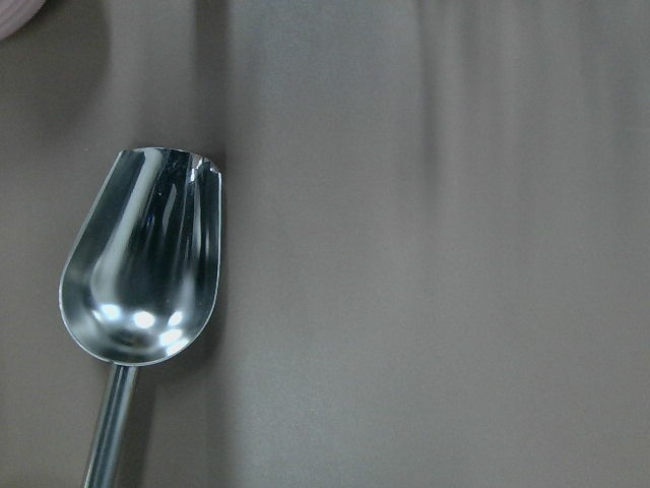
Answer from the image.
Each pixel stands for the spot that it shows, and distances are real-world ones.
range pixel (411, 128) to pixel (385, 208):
61 mm
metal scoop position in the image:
(143, 264)
